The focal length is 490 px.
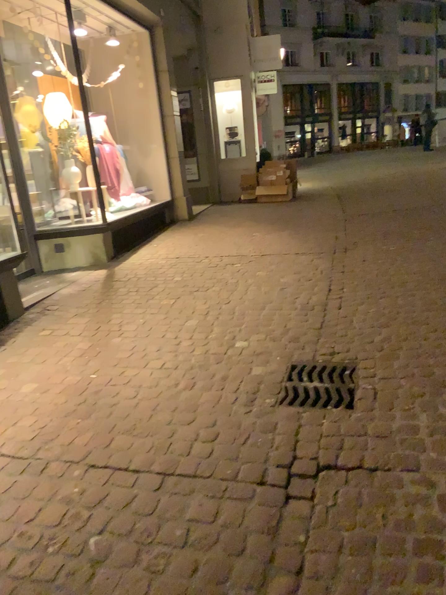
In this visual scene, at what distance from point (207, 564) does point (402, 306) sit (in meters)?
2.34

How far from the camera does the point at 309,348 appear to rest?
3.00 m

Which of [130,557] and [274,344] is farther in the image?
[274,344]

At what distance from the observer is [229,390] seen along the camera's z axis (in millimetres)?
2615

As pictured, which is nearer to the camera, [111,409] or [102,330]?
[111,409]

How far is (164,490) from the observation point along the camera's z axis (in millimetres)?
1930

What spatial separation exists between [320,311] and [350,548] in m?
2.07

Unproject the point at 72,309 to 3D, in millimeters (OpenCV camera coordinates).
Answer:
(-1232, 149, 4035)

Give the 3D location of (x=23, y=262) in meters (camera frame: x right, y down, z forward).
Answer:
(-1.64, -0.23, 4.04)

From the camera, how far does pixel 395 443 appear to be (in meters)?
2.00

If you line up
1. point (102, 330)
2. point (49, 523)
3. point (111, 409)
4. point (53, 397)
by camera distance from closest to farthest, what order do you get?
1. point (49, 523)
2. point (111, 409)
3. point (53, 397)
4. point (102, 330)

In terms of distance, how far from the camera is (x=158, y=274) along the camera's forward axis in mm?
4762

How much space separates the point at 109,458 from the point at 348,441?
1038 millimetres

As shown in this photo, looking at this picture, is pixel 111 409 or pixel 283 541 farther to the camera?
pixel 111 409

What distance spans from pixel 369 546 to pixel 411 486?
313mm

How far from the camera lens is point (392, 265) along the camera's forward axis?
429 cm

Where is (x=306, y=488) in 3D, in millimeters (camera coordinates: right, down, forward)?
(322, 749, 1867)

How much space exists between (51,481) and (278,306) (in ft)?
6.89

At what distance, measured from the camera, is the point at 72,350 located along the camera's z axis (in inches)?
129

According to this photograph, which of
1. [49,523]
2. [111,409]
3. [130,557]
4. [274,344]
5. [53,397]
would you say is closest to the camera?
[130,557]

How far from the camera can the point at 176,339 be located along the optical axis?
329 cm

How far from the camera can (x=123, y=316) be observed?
379 centimetres

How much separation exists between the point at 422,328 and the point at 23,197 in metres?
3.11
